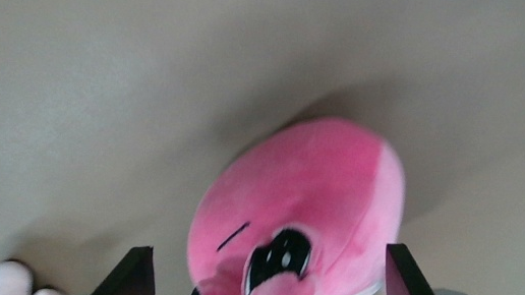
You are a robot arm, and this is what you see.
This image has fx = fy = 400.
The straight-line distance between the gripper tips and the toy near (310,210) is 0.076 m.
